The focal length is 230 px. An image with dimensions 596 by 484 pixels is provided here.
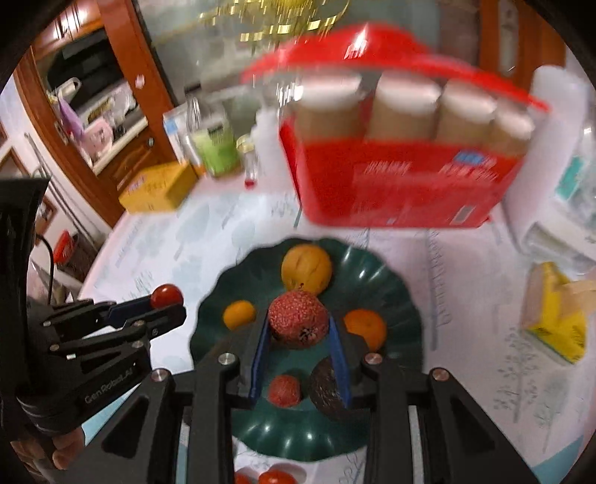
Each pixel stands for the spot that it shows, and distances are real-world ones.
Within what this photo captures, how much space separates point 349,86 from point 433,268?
22.0 cm

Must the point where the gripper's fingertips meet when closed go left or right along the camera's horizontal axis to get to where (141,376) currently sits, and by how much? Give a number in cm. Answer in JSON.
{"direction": "left", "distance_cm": 7.6}

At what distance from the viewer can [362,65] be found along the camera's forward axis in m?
0.126

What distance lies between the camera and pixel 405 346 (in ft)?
0.616

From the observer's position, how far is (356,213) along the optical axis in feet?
0.852

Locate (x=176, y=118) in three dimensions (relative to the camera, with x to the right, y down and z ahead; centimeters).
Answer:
(-25.7, -28.8, 36.4)

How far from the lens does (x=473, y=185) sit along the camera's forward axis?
184 millimetres

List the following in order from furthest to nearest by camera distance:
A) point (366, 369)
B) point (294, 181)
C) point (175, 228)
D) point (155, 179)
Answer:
point (155, 179) → point (175, 228) → point (294, 181) → point (366, 369)

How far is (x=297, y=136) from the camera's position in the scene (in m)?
0.176

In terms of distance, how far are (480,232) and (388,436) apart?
0.333m

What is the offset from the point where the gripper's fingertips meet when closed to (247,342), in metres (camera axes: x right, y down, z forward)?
(-0.023, 0.001, -0.037)

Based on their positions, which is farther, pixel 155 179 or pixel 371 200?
pixel 155 179

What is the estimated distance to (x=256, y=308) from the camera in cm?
25.0

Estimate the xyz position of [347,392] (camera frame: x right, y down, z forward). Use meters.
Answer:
(0.017, 0.047, 0.068)

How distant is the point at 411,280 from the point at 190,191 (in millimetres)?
417

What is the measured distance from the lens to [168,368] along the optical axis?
0.225 metres

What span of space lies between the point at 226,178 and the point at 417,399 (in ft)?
1.406

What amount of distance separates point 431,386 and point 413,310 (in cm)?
15.4

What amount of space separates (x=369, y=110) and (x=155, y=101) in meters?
0.480

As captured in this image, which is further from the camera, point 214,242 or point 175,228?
point 175,228

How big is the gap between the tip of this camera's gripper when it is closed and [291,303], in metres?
0.020

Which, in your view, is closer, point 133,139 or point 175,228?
point 175,228

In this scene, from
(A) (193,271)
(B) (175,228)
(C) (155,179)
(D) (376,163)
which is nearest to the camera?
(D) (376,163)

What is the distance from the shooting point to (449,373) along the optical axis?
6.3 centimetres

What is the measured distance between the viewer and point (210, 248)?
316 millimetres

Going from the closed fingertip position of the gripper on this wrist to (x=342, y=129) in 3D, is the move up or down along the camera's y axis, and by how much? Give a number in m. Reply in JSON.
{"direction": "up", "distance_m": 0.139}

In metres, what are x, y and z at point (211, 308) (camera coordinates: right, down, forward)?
(-0.099, 0.059, 0.240)
